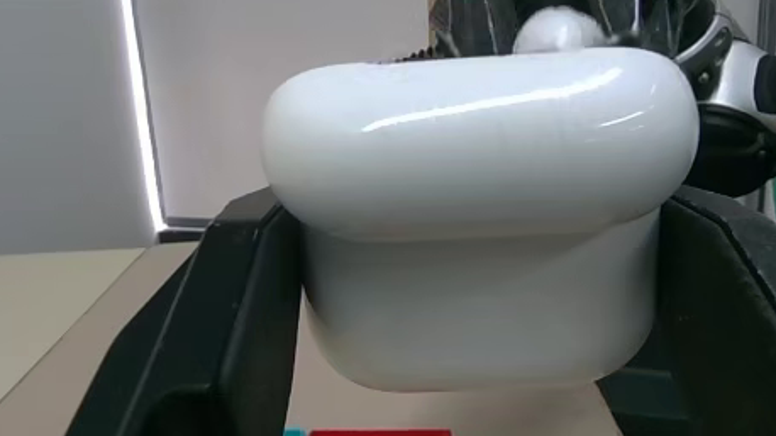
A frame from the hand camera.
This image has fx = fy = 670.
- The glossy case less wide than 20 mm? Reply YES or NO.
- NO.
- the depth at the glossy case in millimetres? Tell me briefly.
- The camera is 78 mm from the glossy case.
